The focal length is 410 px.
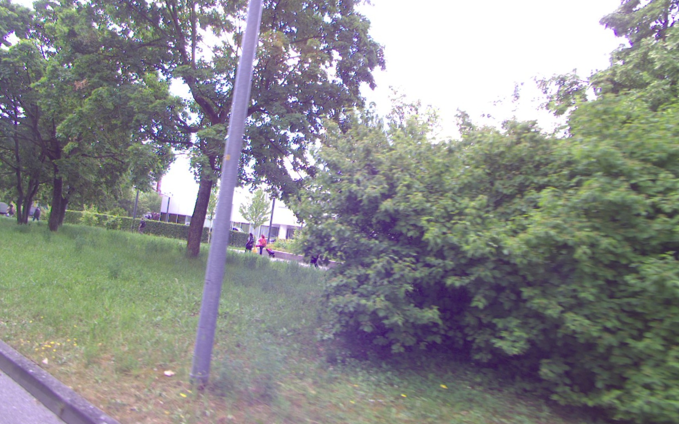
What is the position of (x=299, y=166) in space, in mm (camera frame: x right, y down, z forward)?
(-1656, -1764, 16855)

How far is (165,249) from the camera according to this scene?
45.2 feet

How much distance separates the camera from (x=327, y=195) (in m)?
6.66

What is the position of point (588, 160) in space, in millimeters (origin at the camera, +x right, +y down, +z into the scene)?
(2434, -479, 4194)

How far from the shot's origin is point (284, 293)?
986 cm

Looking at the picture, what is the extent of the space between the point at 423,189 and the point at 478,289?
143cm

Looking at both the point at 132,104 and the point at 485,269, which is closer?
the point at 485,269

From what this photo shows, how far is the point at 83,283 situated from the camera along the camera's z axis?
6848 millimetres

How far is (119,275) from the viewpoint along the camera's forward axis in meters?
7.37

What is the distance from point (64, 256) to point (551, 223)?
10.4 metres

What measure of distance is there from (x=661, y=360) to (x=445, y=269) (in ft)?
6.91

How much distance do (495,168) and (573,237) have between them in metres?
2.00

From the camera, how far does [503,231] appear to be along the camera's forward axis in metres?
4.52

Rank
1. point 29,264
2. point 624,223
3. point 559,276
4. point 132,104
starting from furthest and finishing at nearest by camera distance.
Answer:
point 132,104 → point 29,264 → point 559,276 → point 624,223

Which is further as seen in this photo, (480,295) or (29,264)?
(29,264)

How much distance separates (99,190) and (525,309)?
87.2 ft

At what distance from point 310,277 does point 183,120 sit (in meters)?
7.89

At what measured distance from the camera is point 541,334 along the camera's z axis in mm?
4081

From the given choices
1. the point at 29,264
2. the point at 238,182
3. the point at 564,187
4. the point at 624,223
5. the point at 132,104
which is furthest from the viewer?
the point at 132,104

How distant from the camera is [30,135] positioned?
21441mm

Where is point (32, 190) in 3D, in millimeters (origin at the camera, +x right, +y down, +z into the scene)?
(-19704, -1357, 25586)

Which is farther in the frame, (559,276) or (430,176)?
(430,176)

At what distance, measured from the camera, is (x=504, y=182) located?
5398 mm
